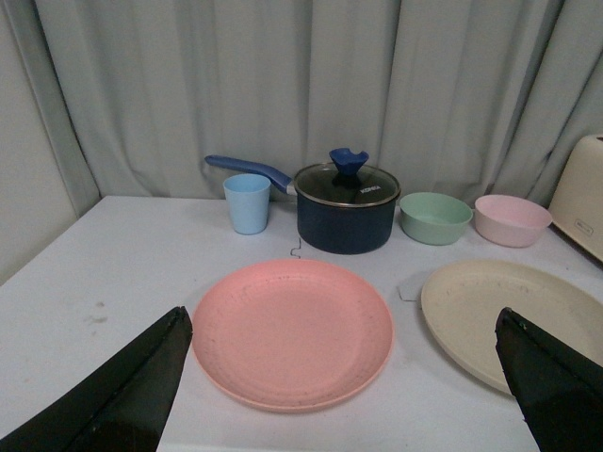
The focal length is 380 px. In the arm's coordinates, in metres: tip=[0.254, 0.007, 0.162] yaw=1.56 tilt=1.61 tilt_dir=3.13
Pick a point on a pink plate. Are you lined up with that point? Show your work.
Pink plate: pixel (292, 331)
Where the gripper would land if lowered straight down: below the image
Gap right in the image ≈ -0.009 m
Gap up in the image ≈ 0.262 m
Image right, in the arm's axes = (cos(yaw), sin(yaw)) = (cos(1.56), sin(1.56)) = (0.011, 1.000)
Image up, in the arm's axes = (-sin(yaw), cos(yaw)) = (-1.000, 0.011)
Move = gap right * image right + gap up * image up = -0.009 * (0.011, 1.000) + 0.262 * (-1.000, 0.011) = (-0.262, -0.006) m
Target = tip + move = (0.254, 0.007) + (-0.262, -0.006) = (-0.008, 0.001) m
Distance to move = sqrt((-0.262)^2 + (-0.006)^2) = 0.262 m
Lined up (within 0.02 m)? 0.262 >= 0.02, so no
